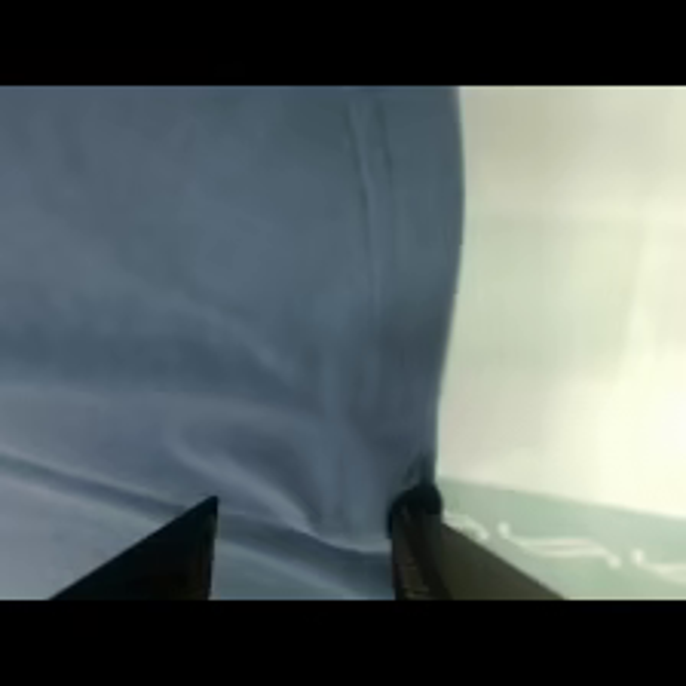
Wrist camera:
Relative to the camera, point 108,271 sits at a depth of 22 cm.
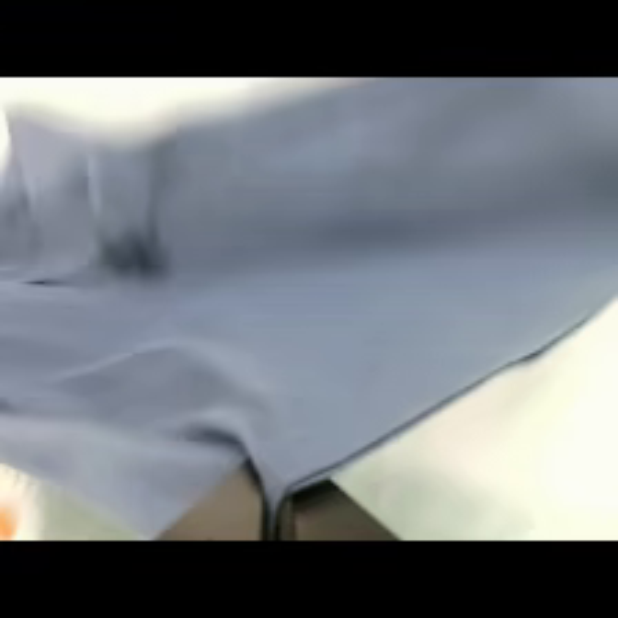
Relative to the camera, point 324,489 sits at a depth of 16 cm.
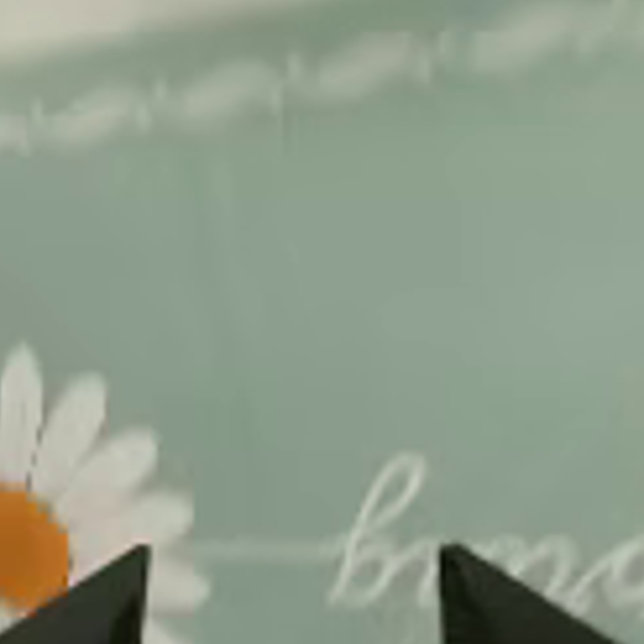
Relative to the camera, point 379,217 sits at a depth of 27 cm.
